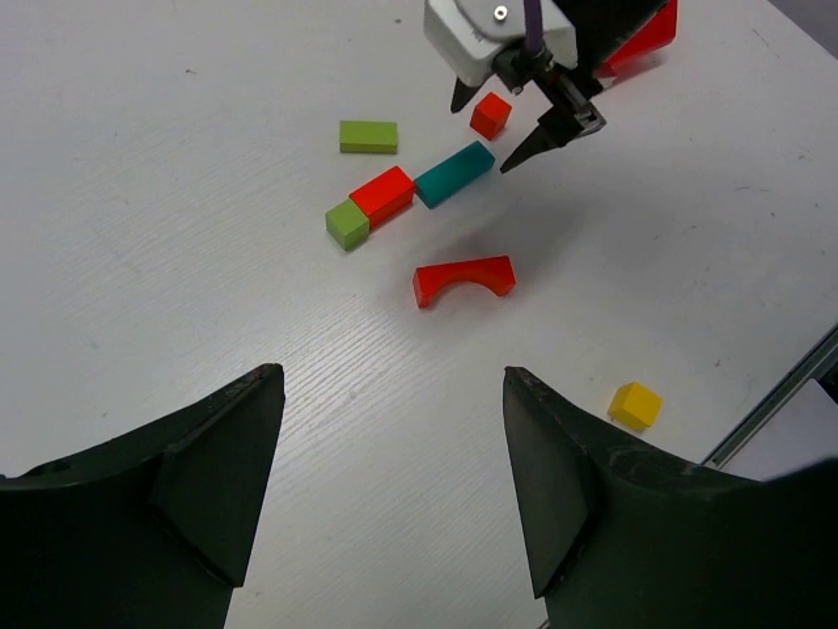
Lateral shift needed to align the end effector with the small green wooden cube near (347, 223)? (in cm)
Left by 4.4 cm.
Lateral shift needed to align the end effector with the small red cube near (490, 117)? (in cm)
Right by 7.4 cm.
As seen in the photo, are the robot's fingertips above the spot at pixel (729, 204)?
No.
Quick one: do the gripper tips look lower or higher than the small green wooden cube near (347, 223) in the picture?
Lower.
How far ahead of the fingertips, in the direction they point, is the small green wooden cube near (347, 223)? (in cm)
Around 22.8 cm.
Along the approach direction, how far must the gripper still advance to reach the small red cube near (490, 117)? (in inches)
Around 13.4 in.
